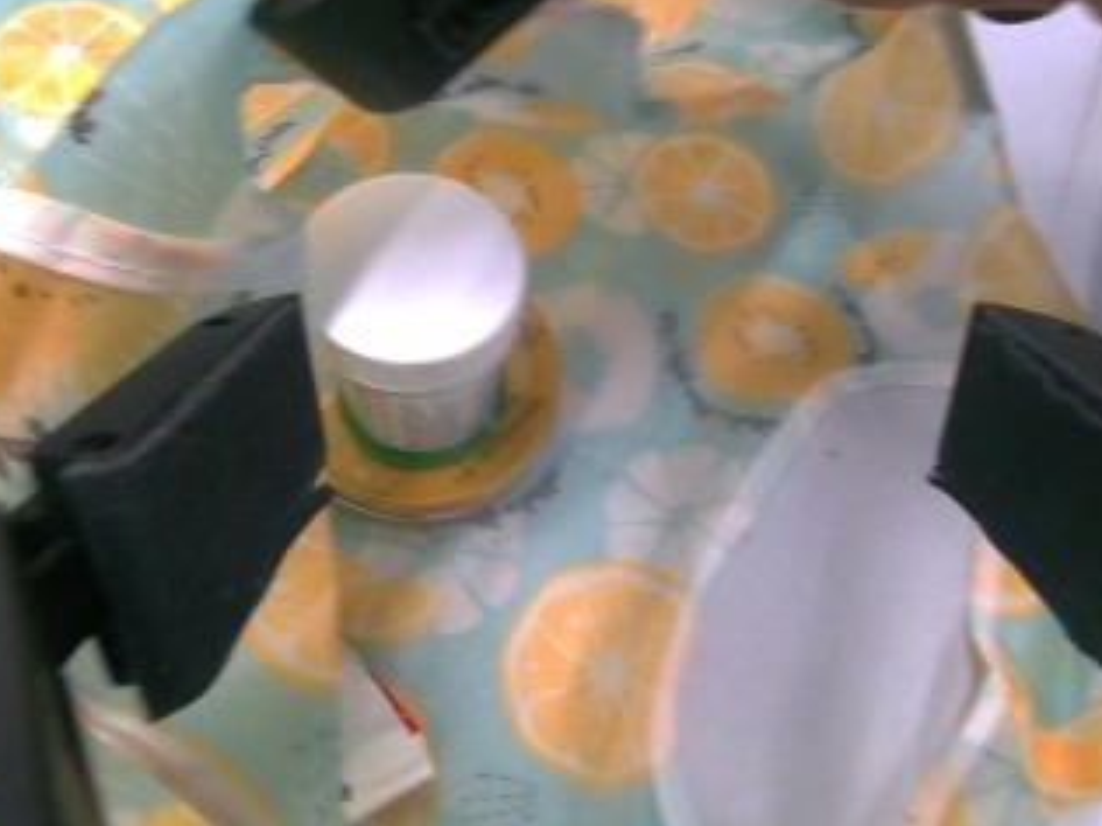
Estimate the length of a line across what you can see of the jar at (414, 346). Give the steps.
Physical size: about 5.8 cm
Edges: (414, 173), (414, 449)
Size in the image = 449 - 173 = 276 px
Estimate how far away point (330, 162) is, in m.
0.234
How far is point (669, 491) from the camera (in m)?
0.205
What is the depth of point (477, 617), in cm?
18.6
